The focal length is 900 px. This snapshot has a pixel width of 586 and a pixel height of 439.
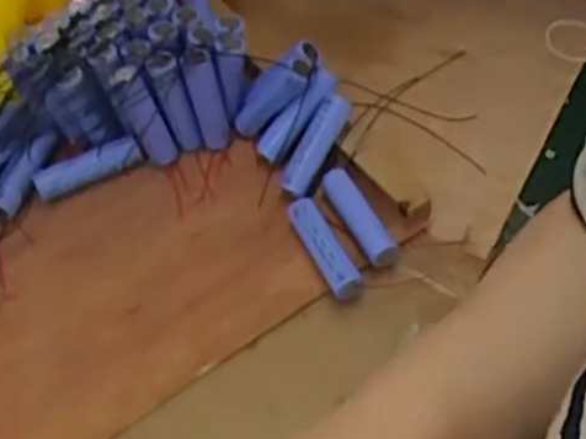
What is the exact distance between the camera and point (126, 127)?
551 mm

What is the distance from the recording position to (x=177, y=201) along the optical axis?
0.551 m

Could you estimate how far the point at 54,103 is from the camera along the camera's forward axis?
1.760 ft

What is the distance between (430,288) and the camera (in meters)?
0.514

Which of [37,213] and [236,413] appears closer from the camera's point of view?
[236,413]

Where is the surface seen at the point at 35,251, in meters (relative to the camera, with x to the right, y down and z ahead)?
(-0.151, 0.019, 0.542)

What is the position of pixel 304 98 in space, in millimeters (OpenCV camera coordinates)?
(7, -73, 549)

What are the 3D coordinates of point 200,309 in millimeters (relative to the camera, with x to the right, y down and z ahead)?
(-52, 51, 508)

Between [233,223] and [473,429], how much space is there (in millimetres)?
229

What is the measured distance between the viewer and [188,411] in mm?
469

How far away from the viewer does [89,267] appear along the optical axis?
535mm

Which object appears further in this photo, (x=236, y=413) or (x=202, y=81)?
(x=202, y=81)

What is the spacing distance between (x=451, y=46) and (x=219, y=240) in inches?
8.93

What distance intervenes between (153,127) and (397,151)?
0.148 m

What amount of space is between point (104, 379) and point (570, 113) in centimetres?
34.6

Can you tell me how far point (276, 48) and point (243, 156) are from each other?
0.358 ft

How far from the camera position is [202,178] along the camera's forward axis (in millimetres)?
561

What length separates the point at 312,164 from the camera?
54.2 centimetres

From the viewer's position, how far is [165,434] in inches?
18.29

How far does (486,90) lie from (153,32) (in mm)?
215
